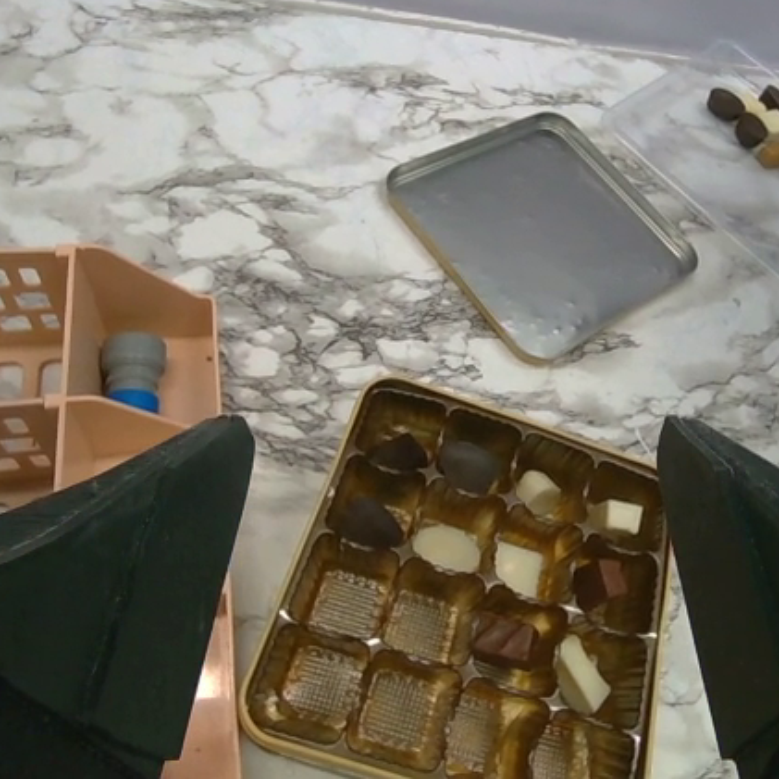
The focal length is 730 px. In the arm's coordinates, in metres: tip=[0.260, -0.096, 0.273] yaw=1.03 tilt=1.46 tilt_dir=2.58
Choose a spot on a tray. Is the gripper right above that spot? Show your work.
Tray: pixel (365, 685)
Going straight down, the gripper lands at: (348, 647)
Offset right in the image ≈ 0.012 m
Offset up in the image ≈ -0.012 m
Image right, in the arm's axes = (cos(yaw), sin(yaw)) = (cos(1.03), sin(1.03)) = (0.515, 0.857)
Image up, in the arm's axes = (-sin(yaw), cos(yaw)) = (-0.857, 0.515)
Move = offset right × image right + offset up × image up = 0.012 × (0.515, 0.857) + (-0.012) × (-0.857, 0.515) = (0.016, 0.004) m
Target = tip + move = (0.260, -0.096) + (0.016, 0.004) = (0.276, -0.092) m
Length of the move = √(0.016² + 0.004²) = 0.016 m
Lined up (within 0.02 m)? 0.016 < 0.02, so yes
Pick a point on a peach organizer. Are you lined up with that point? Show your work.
Peach organizer: pixel (0, 417)
Going straight down, the gripper lands at: (348, 647)
Offset right in the image ≈ -0.160 m
Offset up in the image ≈ 0.076 m
Image right, in the arm's axes = (cos(yaw), sin(yaw)) = (cos(1.03), sin(1.03)) = (0.515, 0.857)
Image up, in the arm's axes = (-sin(yaw), cos(yaw)) = (-0.857, 0.515)
Move = offset right × image right + offset up × image up = -0.160 × (0.515, 0.857) + 0.076 × (-0.857, 0.515) = (-0.148, -0.098) m
Target = tip + move = (0.260, -0.096) + (-0.148, -0.098) = (0.112, -0.194) m
Length of the move = √((-0.148)² + (-0.098)²) = 0.178 m
Lined up (within 0.02 m)? 0.178 ≥ 0.02, so no
